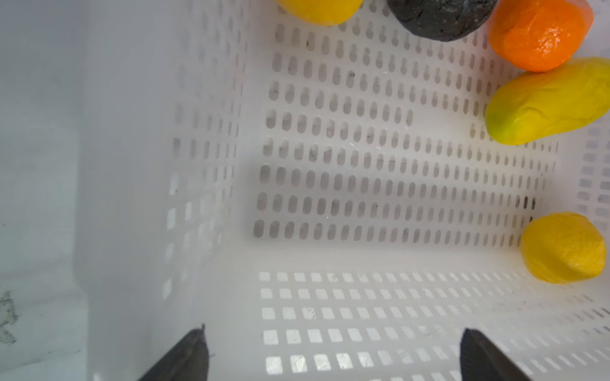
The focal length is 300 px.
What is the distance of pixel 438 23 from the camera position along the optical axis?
17.5 cm

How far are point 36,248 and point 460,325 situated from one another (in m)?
0.230

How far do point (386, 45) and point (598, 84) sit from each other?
14.7 centimetres

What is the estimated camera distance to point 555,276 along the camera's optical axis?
0.214m

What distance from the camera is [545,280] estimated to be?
8.65 inches

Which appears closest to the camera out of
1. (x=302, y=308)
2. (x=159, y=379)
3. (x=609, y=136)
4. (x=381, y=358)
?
(x=159, y=379)

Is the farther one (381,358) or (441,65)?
(441,65)

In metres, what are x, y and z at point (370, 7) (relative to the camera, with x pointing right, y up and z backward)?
(0.044, 0.113, -0.189)

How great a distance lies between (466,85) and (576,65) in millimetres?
71

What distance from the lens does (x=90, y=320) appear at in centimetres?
18.1

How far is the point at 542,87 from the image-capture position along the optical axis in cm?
18.2

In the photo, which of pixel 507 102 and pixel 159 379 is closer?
pixel 159 379

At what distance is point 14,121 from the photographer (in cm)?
16.4

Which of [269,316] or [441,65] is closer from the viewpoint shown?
[269,316]

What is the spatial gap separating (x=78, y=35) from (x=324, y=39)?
0.426 ft

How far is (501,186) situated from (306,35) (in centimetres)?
18.9

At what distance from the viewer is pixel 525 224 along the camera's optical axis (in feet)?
0.800

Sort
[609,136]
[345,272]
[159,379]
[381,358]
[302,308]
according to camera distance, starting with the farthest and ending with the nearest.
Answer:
1. [609,136]
2. [345,272]
3. [302,308]
4. [381,358]
5. [159,379]

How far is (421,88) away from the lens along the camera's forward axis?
20.5 cm

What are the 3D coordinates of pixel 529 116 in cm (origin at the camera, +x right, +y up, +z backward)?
(15.1, 4.6, -18.5)

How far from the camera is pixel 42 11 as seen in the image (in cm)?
16.0

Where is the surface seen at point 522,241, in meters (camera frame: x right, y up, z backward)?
(0.184, -0.041, -0.237)

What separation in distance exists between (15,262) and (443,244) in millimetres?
263
